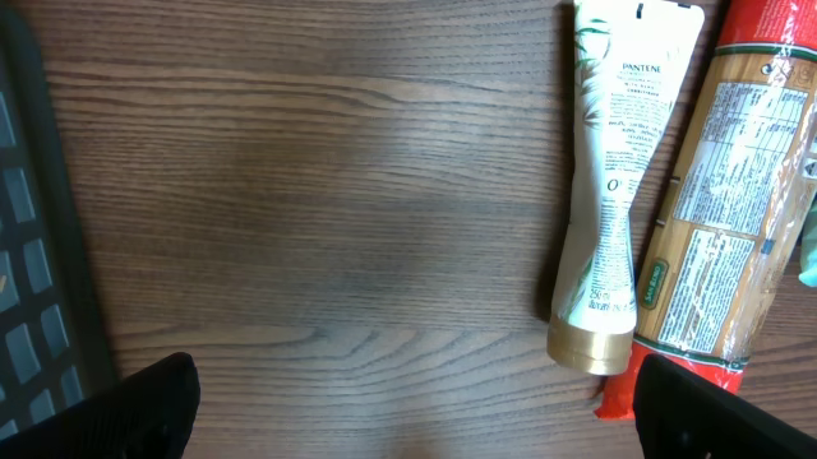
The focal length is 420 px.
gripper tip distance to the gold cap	18 cm
